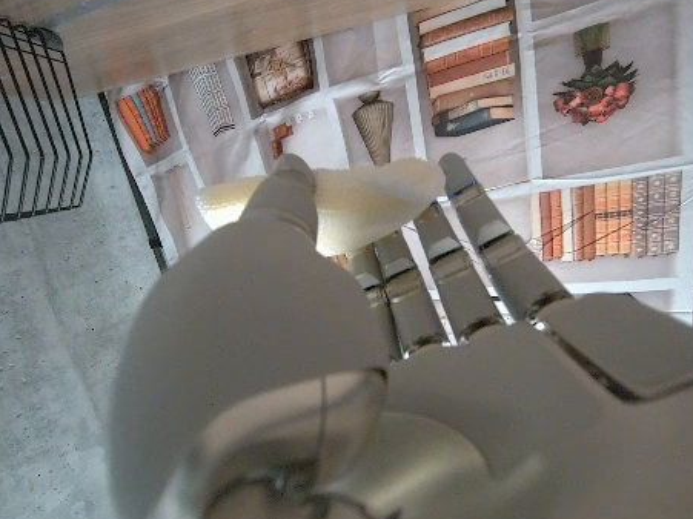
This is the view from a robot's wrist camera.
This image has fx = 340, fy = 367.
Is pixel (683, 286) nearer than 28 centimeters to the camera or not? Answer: No
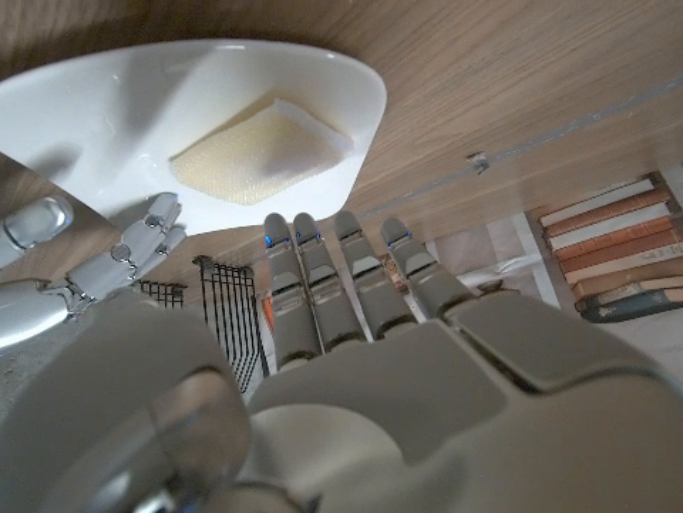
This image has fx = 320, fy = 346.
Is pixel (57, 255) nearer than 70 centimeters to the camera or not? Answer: Yes
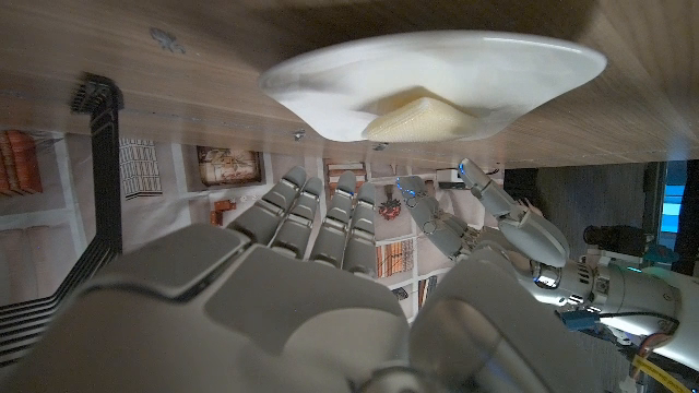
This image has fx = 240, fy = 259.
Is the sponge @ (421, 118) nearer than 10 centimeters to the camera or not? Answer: No
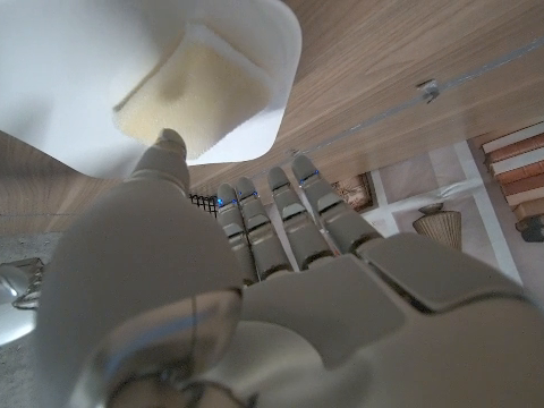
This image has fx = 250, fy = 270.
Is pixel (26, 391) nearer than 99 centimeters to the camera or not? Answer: Yes
